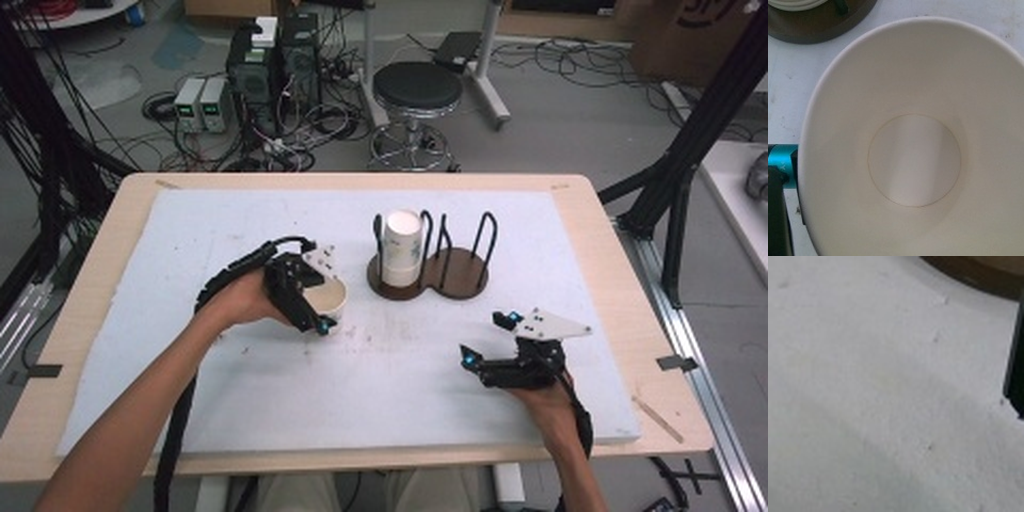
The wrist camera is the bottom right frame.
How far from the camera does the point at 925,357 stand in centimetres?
16.2

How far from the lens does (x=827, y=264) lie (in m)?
0.18

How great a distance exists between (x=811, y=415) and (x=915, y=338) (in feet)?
0.15

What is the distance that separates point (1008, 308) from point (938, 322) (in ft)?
0.08

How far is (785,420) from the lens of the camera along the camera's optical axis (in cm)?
13.9

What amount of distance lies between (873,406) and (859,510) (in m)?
0.03

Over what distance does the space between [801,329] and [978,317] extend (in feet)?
0.19

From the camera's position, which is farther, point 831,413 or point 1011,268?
point 1011,268

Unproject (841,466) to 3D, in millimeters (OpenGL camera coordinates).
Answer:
(-15, -21, -134)

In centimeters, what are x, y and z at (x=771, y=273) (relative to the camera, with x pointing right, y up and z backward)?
(-4.4, 4.0, -17.5)

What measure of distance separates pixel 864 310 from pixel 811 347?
2.5cm

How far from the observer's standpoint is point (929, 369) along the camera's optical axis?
0.16m

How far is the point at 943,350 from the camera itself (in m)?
0.17

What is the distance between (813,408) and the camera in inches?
5.63

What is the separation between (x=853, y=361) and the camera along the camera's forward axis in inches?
6.14

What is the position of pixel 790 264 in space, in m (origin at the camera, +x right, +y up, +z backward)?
(-0.038, 0.044, -0.180)

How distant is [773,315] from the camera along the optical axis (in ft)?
0.53

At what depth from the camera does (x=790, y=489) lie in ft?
0.42

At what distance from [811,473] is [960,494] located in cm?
3.7
